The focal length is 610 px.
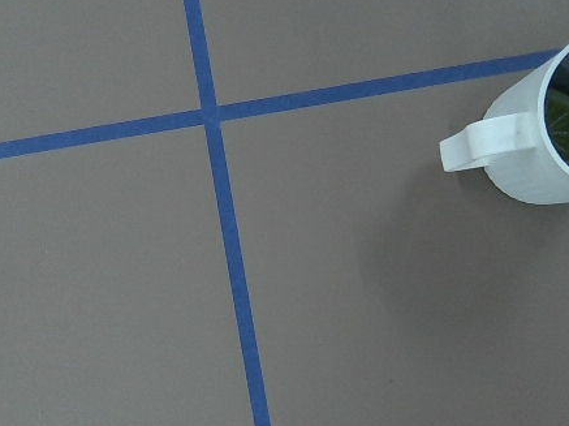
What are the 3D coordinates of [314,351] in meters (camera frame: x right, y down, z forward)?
(0.019, 0.086, 0.378)

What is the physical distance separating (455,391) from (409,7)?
9.56 inches

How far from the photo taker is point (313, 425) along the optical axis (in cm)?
37.6

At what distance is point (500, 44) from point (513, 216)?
0.357 feet

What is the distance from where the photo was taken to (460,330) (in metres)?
0.38

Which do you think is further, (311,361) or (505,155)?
(311,361)

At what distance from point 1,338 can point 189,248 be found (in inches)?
5.13

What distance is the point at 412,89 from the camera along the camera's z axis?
0.39 m

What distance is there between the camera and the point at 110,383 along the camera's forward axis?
37.4 cm

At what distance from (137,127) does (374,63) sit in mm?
154

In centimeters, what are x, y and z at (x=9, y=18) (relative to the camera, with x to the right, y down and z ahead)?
(-17.4, -12.3, 38.0)

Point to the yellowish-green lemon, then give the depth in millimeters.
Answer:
(567,124), 374 millimeters

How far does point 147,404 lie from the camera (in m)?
0.37

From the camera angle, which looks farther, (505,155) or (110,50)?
(110,50)

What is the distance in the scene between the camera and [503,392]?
0.38 metres

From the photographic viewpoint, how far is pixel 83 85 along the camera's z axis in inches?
14.95

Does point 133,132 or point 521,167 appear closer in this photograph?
point 521,167

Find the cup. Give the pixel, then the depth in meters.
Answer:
(527,170), 0.324 meters

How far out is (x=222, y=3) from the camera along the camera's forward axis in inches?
15.12
